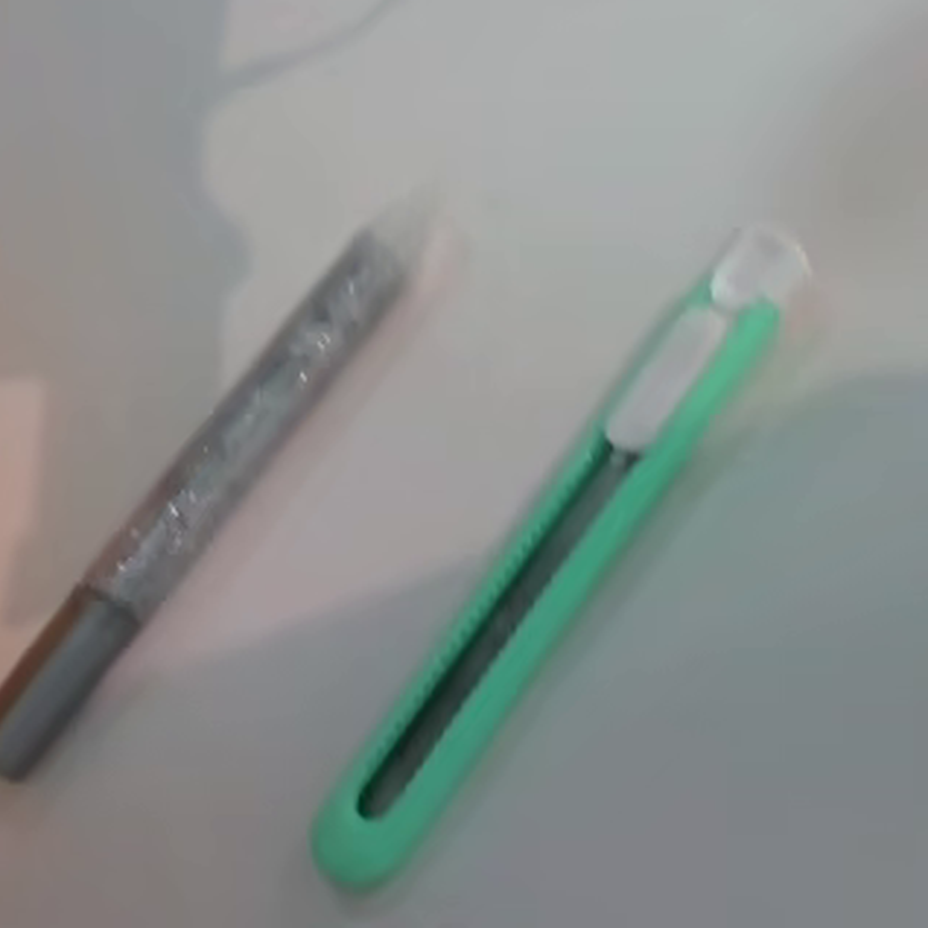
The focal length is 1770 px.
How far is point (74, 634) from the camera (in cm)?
29.9
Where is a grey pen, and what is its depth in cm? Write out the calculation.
Pixel: (232, 447)
Opposite edges: (175, 462), (234, 509)
Size in the image = √((234 - 175)² + (509 - 462)²) = 75 px
Actual size ≈ 1.3 cm
Distance from the camera = focal length × actual size / size in the image = 1770 × 1.3 / 75 = 30.7 cm
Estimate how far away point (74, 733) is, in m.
0.30
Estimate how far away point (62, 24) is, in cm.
39.9
